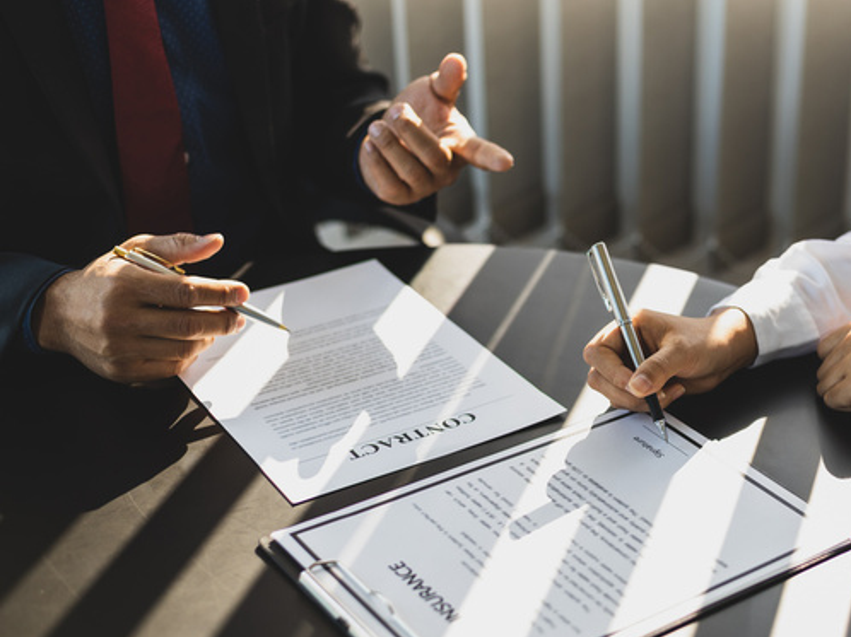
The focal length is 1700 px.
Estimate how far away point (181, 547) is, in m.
0.954
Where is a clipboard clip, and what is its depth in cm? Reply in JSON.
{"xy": [373, 607], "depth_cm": 90.4}
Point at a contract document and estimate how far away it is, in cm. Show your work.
Position in the image: (545, 555)
Edge pixels: (320, 601), (802, 504)
Apparent span = √((802 − 320)² + (601 − 504)²) = 492 px
True span ≈ 27.1 cm
Distance = focal length × true span ÷ apparent span = 1700 × 27.1 ÷ 492 = 93.6 cm
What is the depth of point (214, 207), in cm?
140.5
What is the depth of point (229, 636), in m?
0.893
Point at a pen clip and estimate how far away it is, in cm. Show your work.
Position in the image: (600, 272)
Edge pixels: (595, 243), (609, 311)
Apparent span = √((609 − 595)² + (311 − 243)²) = 69 px
True span ≈ 4.4 cm
Distance = focal length × true span ÷ apparent span = 1700 × 4.4 ÷ 69 = 108.4 cm
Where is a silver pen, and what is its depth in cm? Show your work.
Position in the image: (622, 320)
Edge pixels: (595, 245), (667, 439)
Apparent span = √((667 − 595)² + (439 − 245)²) = 207 px
True span ≈ 13.1 cm
Distance = focal length × true span ÷ apparent span = 1700 × 13.1 ÷ 207 = 107.6 cm
